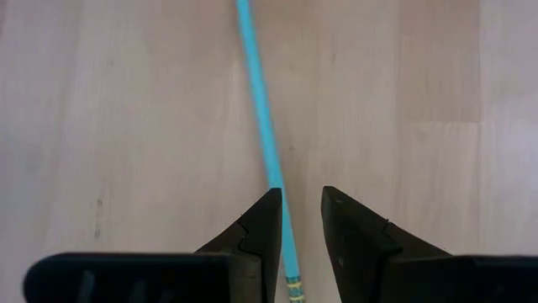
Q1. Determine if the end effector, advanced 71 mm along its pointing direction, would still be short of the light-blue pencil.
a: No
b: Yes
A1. a

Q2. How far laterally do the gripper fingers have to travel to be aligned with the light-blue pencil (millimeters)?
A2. 8 mm left

